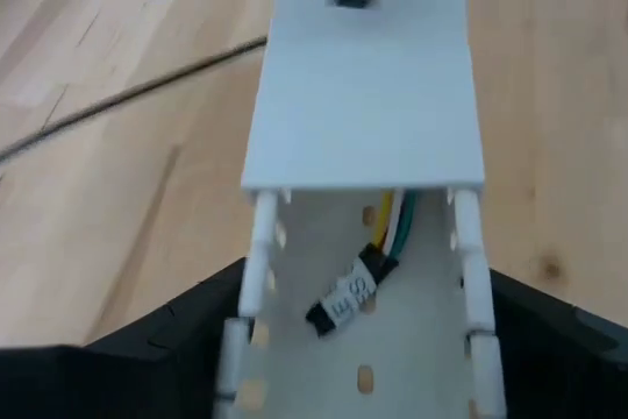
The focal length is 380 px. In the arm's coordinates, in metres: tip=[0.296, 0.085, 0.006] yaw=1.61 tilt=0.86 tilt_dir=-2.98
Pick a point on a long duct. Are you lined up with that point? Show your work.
Long duct: pixel (358, 139)
Where the gripper would land if it went straight down: (363, 286)
Gap right in the image ≈ 0.002 m
Gap up in the image ≈ 0.024 m
Image right, in the arm's axes = (cos(yaw), sin(yaw)) = (cos(1.61), sin(1.61)) = (-0.039, 0.999)
Image up, in the arm's axes = (-sin(yaw), cos(yaw)) = (-0.999, -0.039)
Move = gap right · image right + gap up · image up = 0.002 · (-0.039, 0.999) + 0.024 · (-0.999, -0.039) = (-0.024, 0.001) m
Goal = tip + move = (0.296, 0.085) + (-0.024, 0.001) = (0.272, 0.086) m
Length of the move = √((-0.024)² + 0.001²) = 0.024 m
Lined up (within 0.02 m)? 0.024 ≥ 0.02, so no
